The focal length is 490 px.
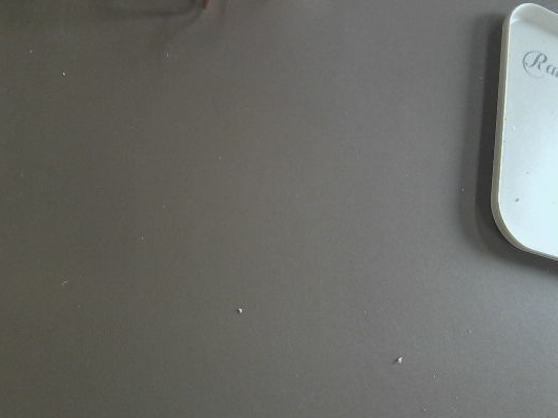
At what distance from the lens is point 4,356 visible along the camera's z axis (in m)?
0.250

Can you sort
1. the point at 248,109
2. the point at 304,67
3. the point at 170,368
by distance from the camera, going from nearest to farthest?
1. the point at 170,368
2. the point at 248,109
3. the point at 304,67

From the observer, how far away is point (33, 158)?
27.3 cm

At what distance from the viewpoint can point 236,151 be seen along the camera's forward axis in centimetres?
31.5

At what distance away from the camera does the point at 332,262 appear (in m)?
0.323

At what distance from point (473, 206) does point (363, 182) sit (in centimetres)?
9.4

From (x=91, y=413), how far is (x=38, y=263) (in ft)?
0.278

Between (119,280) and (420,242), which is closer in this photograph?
(119,280)

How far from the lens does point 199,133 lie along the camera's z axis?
30.9 cm

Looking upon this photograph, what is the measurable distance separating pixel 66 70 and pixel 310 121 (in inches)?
6.24

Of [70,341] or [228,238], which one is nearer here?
[70,341]

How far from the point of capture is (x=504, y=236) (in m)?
0.365

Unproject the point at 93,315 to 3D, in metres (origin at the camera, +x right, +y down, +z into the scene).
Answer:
(-0.102, 0.058, 0.268)

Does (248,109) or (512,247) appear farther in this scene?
(512,247)

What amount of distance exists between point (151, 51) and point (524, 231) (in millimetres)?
304

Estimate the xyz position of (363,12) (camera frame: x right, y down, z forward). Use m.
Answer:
(0.065, -0.152, 0.373)

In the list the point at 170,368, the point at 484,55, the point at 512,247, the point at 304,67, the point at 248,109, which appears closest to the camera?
the point at 170,368

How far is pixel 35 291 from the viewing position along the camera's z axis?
261mm

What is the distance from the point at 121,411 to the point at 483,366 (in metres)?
0.242

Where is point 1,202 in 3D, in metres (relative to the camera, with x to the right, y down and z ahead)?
(-0.151, -0.004, 0.263)

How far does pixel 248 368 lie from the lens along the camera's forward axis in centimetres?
29.1

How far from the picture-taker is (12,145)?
0.271 meters

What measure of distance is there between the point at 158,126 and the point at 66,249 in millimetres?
91
